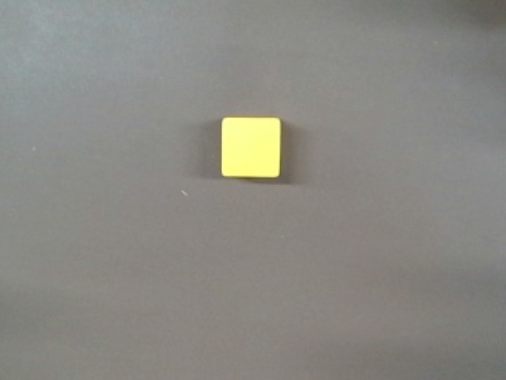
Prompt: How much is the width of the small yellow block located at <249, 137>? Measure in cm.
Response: 4.9 centimetres.

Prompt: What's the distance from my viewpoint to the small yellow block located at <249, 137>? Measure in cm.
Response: 48.7 centimetres.

